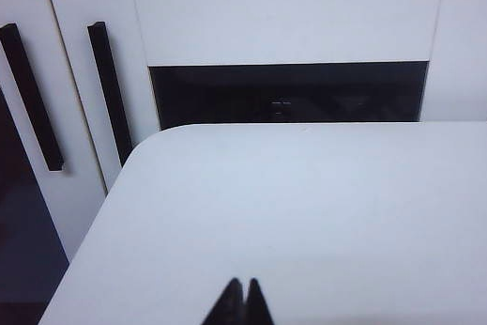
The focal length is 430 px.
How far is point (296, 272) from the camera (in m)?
0.23
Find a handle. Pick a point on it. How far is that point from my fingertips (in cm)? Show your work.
Where the fingertips would meet: at (241, 290), depth: about 9.6 cm
Handle: at (9, 37), depth: about 35.9 cm
Ahead = object depth - fingertip depth = 35.9 - 9.6 = 26.3 cm
Right of the fingertips: about -21.8 cm
Down from the fingertips: about -11.0 cm
Distance = sqrt(ahead^2 + right^2 + down^2) = sqrt(26.3^2 + (-21.8)^2 + (-11.0)^2) = 35.9 cm
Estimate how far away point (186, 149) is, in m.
0.34
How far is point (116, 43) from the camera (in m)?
0.38
